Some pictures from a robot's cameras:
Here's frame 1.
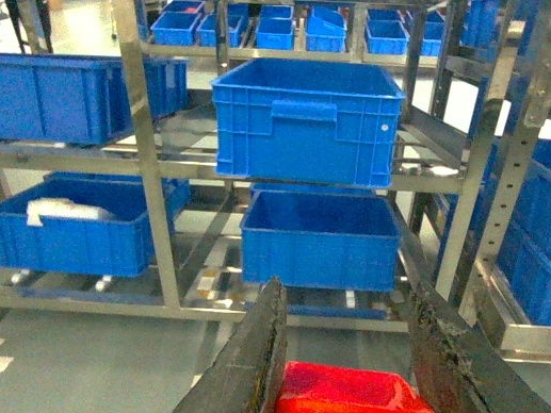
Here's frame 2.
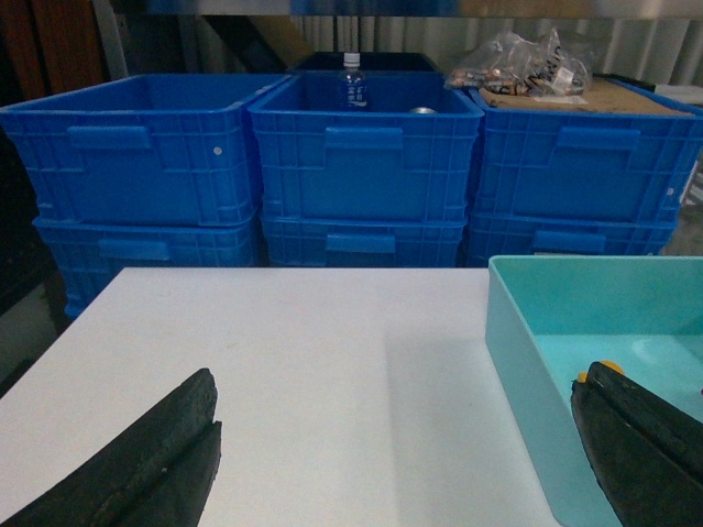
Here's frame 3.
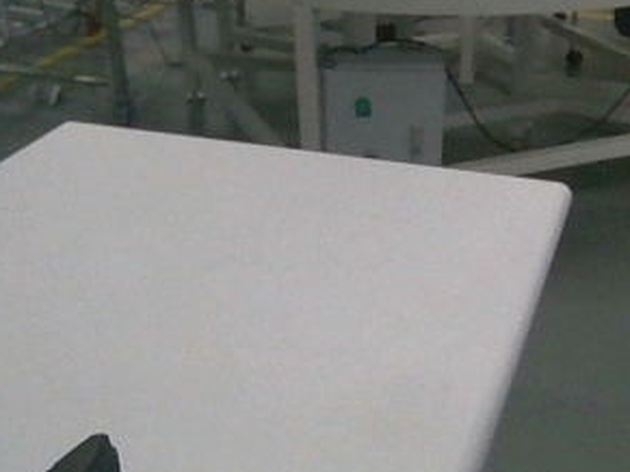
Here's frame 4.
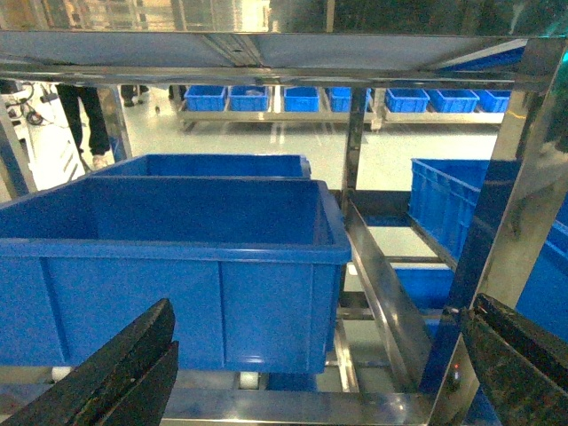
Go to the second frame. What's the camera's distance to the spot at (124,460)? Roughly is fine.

74 millimetres

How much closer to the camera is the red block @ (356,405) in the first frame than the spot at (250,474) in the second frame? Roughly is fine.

275 millimetres

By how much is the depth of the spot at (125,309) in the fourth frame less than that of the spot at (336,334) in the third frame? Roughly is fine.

157 millimetres

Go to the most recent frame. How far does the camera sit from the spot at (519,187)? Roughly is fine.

236 millimetres

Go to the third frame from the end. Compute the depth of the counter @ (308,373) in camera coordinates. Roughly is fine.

454 millimetres

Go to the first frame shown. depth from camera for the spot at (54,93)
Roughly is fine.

905 millimetres

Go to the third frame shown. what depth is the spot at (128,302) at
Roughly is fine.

605 millimetres

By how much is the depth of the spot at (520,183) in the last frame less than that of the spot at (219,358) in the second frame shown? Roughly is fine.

245 millimetres

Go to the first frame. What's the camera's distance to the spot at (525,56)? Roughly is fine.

809 millimetres

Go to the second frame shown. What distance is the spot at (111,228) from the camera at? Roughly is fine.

639 millimetres

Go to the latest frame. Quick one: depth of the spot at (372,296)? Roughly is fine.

646 millimetres

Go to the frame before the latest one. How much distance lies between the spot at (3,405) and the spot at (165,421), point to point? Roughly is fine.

97 millimetres

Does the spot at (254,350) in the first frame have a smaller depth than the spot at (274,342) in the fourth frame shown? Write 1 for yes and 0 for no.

1

